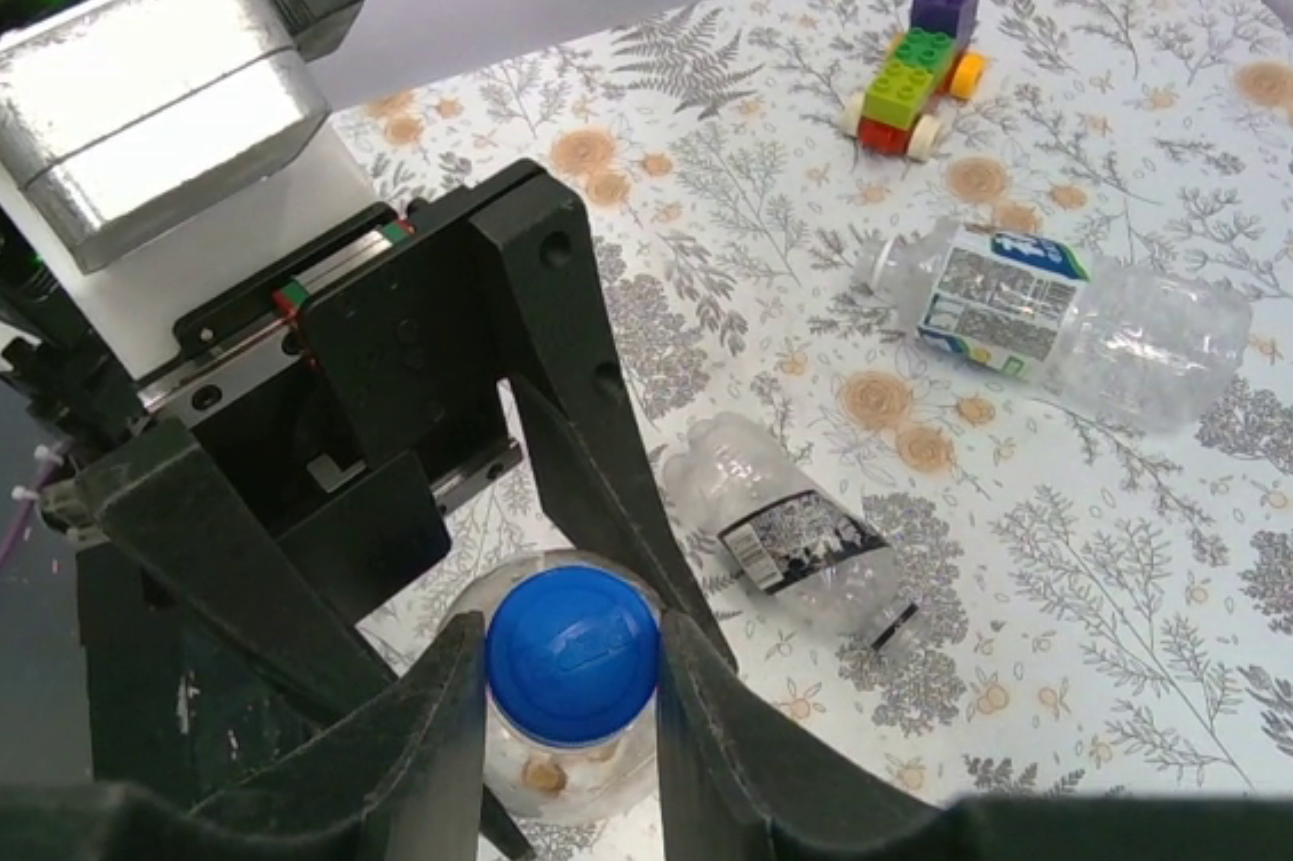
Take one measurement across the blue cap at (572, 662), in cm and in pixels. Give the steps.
True size ≈ 2.9 cm
Edges: (572, 566), (572, 745)
Size in pixels = 745 - 566 = 179 px
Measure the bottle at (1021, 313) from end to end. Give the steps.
True size ≈ 21.0 cm
Edges: (858, 268), (1233, 373)
Size in pixels = √((1233 - 858)² + (373 - 268)²) = 389 px
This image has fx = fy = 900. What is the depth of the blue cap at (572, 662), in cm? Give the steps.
Depth = focal length · true size / size in pixels = 900 · 2.9 / 179 = 14.6 cm
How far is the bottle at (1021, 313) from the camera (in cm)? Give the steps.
Depth = focal length · true size / size in pixels = 900 · 21.0 / 389 = 48.6 cm
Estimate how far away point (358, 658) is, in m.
0.182
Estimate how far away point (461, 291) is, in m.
0.189
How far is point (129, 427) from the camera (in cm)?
45.6
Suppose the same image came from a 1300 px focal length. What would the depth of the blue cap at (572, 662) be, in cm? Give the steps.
Depth = focal length · true size / size in pixels = 1300 · 2.9 / 179 = 21.1 cm
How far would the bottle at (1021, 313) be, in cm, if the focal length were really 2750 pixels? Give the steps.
Depth = focal length · true size / size in pixels = 2750 · 21.0 / 389 = 148.5 cm
